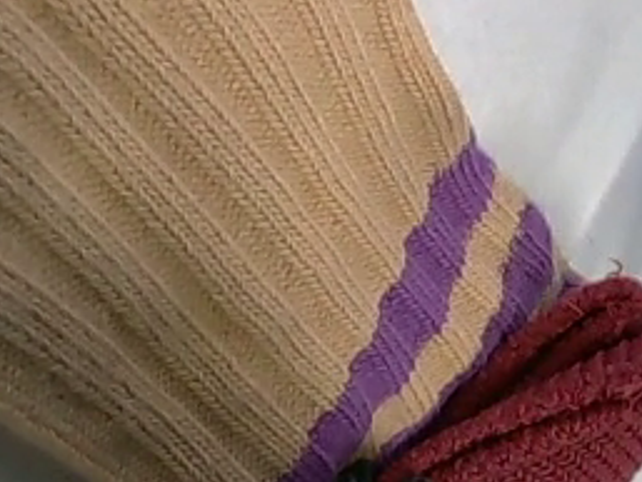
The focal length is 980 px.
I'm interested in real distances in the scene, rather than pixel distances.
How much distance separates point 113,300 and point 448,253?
0.059 m

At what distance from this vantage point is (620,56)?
0.676 ft

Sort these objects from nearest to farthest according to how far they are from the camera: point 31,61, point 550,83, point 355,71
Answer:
1. point 31,61
2. point 355,71
3. point 550,83

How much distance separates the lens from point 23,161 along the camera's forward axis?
0.095 meters

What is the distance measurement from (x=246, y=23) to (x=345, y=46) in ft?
0.059

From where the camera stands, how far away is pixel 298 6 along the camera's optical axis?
0.395 ft

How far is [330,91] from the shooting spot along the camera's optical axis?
0.413 ft

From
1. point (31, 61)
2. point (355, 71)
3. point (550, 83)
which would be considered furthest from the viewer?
point (550, 83)

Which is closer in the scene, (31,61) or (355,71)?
(31,61)

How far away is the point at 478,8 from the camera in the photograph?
169 millimetres

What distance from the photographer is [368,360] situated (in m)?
0.132

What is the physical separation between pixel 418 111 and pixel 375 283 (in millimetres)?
26

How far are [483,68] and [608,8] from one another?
4.6cm

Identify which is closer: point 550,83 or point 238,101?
point 238,101

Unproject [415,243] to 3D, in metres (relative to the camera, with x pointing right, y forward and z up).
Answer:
(0.014, 0.141, -0.001)

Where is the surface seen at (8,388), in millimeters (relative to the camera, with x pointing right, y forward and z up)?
(-32, 102, -15)

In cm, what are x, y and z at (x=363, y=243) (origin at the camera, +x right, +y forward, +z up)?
(0.6, 13.1, -0.1)

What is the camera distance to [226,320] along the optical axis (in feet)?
0.375

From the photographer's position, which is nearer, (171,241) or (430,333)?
(171,241)

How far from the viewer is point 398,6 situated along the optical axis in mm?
134

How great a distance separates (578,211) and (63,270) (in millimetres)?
126

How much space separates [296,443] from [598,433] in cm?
5.3

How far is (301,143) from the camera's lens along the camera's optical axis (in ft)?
0.397
